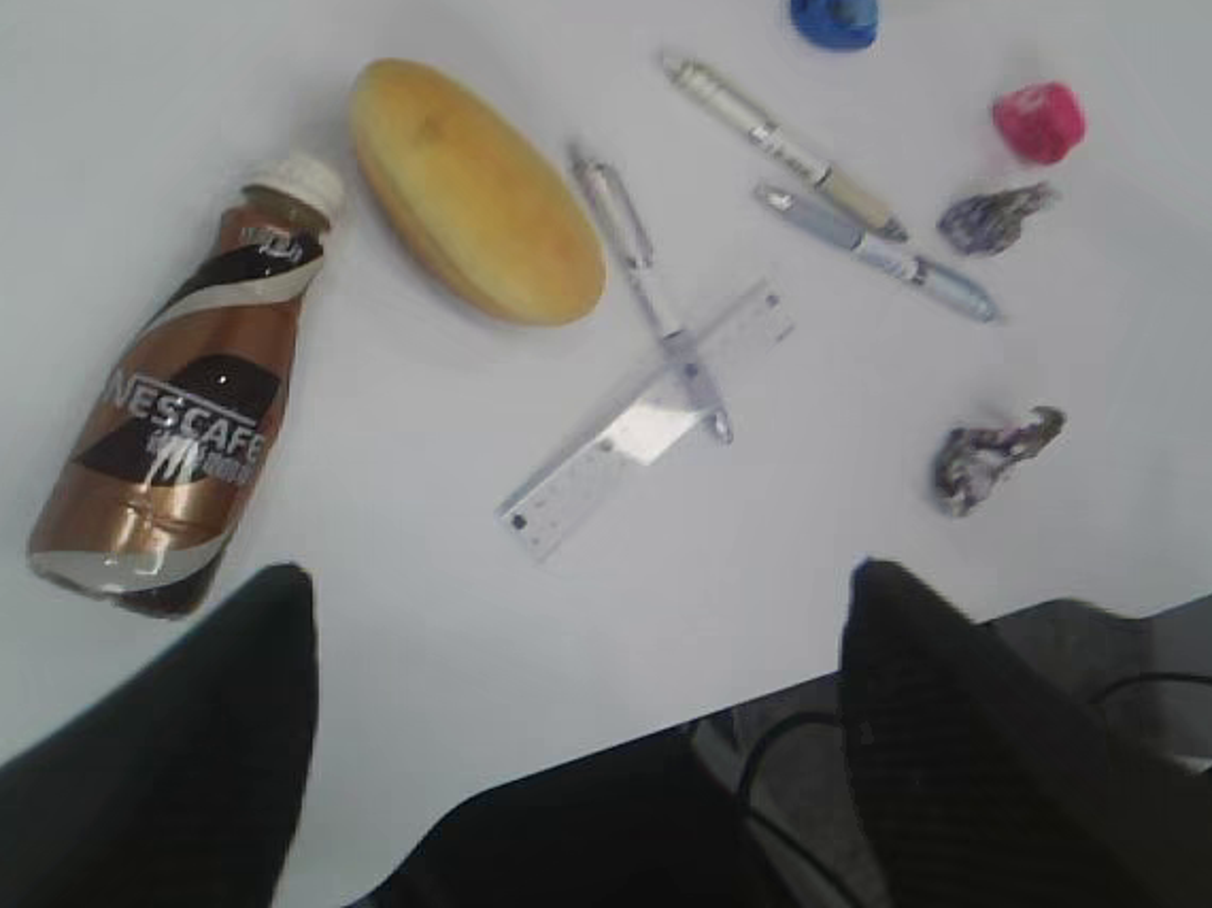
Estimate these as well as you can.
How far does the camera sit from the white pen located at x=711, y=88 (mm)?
466 millimeters.
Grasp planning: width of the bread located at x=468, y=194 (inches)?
2.3 inches.
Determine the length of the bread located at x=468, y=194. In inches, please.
4.5 inches.
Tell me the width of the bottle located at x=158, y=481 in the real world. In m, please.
0.053 meters.
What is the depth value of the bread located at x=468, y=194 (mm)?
366 millimeters.
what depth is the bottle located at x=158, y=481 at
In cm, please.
32.6 centimeters.
